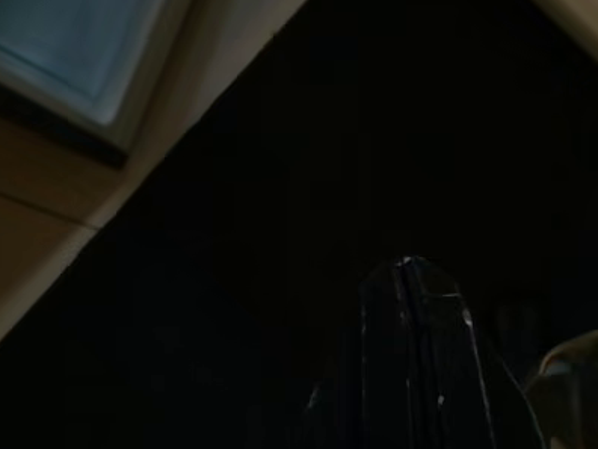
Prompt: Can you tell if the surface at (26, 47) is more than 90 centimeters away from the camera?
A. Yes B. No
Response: B.

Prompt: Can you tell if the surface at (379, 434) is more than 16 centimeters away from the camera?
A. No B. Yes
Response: A.

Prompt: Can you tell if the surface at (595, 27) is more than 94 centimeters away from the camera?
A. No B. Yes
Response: A.

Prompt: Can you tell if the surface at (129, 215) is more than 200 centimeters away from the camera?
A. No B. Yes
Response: A.

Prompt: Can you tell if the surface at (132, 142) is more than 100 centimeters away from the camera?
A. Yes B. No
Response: B.

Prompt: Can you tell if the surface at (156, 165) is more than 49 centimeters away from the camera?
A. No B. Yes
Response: B.

